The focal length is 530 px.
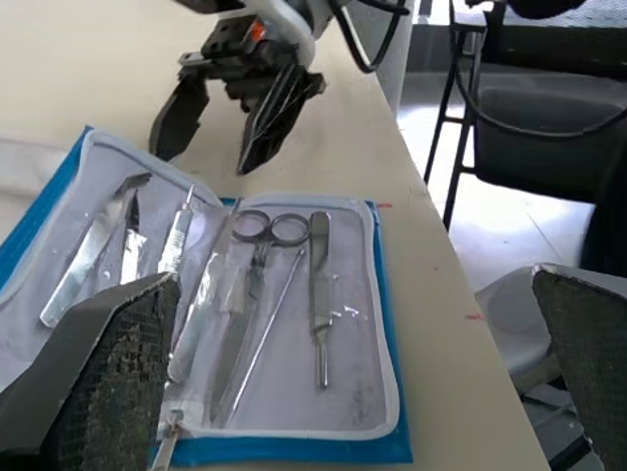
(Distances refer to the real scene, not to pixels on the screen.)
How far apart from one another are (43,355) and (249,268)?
0.205 metres

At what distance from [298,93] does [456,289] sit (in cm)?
15.7

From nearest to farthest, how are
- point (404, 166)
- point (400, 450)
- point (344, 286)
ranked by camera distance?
point (400, 450) < point (344, 286) < point (404, 166)

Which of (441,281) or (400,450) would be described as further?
(441,281)

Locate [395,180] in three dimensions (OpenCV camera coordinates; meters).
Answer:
(0.054, -0.037, 0.347)

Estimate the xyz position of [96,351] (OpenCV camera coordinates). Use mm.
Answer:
(-28, 15, 66)

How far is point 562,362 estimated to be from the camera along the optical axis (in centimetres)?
9.4

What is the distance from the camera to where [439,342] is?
9.40 inches

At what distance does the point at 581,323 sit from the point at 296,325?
0.541ft

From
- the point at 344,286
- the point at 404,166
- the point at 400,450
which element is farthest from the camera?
the point at 404,166

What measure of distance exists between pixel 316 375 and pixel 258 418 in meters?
0.031

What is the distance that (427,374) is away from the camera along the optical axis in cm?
22.5

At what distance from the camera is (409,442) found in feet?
0.637

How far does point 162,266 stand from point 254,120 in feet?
0.342

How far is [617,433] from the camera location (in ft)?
0.251

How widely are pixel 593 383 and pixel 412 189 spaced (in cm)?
26.2

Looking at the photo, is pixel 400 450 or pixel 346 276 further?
pixel 346 276

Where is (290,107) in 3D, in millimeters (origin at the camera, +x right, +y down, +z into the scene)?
(-15, -80, 328)

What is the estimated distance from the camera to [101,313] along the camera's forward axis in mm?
73

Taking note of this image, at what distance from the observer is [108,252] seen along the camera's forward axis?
24.0cm

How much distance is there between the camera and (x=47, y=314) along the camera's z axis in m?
0.206

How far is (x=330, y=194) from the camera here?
33.1 cm

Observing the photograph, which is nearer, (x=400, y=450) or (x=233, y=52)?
(x=400, y=450)
